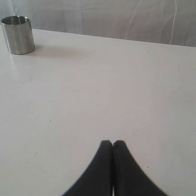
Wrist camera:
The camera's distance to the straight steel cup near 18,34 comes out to 568 mm.
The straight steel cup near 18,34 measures 69 mm across.
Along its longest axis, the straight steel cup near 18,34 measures 110 mm.
